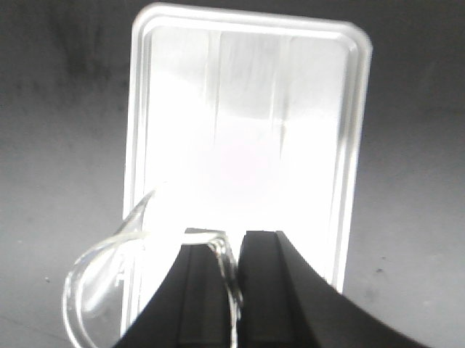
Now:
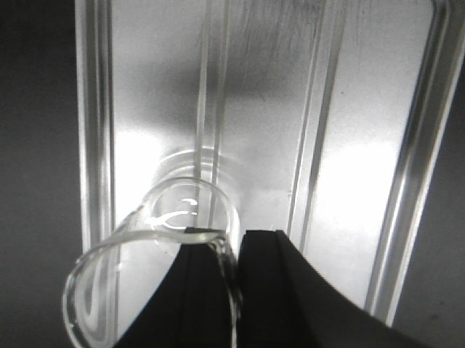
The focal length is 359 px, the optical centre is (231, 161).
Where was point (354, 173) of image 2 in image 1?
[307, 157]
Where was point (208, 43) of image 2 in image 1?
[209, 72]
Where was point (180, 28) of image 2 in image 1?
[192, 63]
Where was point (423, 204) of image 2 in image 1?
[355, 180]
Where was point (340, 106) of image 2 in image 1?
[293, 111]
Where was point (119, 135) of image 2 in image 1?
[151, 130]
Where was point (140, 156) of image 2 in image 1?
[164, 144]
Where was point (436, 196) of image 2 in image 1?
[365, 174]
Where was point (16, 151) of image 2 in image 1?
[82, 142]
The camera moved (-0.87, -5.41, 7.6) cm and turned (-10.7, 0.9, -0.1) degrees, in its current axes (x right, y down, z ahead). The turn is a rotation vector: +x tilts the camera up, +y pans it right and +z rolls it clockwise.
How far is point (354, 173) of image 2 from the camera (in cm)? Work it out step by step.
In image 1: (307, 157)
Lens distortion: small
With the camera's turn undone = (307, 157) rotated by (10.7, -0.9, 0.1) degrees = (303, 89)
Parallax in y = 89 − 173 = -84 px
Pixels from centre = 89 − 161 = -72 px
Depth = (focal length × move down − pixels from centre × move ahead) / parallax = (359 × (-5.41) − (-72) × 7.6) / (-84) = (-1942.19 − (-547.2)) / (-84) = -1394.99 / (-84) = 16.6 cm
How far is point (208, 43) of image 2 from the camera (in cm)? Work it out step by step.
In image 1: (209, 72)
Lens distortion: small
With the camera's turn undone = (209, 72) rotated by (10.7, -0.9, 0.1) degrees = (202, -4)
Parallax in y = -4 − 43 = -47 px
Pixels from centre = -4 − 161 = -165 px
Depth = (focal length × move down − pixels from centre × move ahead) / parallax = (359 × (-5.41) − (-165) × 7.6) / (-47) = (-1942.19 − (-1254)) / (-47) = -688.19 / (-47) = 14.6 cm
